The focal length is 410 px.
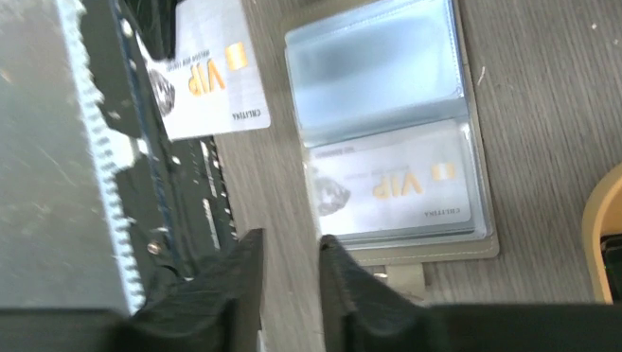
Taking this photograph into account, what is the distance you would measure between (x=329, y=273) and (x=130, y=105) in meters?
0.274

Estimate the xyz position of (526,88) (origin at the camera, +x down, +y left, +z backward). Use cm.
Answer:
(-4.3, -10.7, -20.8)

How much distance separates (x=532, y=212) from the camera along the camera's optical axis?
0.687 ft

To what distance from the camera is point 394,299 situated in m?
0.086

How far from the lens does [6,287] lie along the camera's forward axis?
0.414 metres

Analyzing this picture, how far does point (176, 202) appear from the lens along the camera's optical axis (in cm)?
31.0

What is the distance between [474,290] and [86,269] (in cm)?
32.1

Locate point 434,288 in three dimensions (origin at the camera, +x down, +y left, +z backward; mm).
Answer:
(64, -70, -233)

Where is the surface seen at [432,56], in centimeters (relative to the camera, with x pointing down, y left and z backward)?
(-6.1, -6.1, -21.2)

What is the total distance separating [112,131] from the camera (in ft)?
1.084

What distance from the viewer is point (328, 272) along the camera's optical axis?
0.105 meters

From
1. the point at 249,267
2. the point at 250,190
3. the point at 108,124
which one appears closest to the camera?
the point at 249,267

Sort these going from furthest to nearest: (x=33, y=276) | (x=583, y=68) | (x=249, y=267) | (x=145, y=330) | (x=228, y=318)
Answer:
(x=33, y=276) → (x=583, y=68) → (x=249, y=267) → (x=228, y=318) → (x=145, y=330)

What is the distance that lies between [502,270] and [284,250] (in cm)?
13.2

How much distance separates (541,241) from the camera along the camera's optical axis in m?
0.209

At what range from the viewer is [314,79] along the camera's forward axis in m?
0.240

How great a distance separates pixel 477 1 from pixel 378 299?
18.8 cm

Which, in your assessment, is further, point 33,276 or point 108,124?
point 33,276

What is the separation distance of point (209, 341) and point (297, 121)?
0.200 m

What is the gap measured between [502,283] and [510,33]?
12.9 cm

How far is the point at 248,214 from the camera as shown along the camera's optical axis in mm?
283

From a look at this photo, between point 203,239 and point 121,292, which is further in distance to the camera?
point 121,292

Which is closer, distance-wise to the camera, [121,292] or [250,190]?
[250,190]
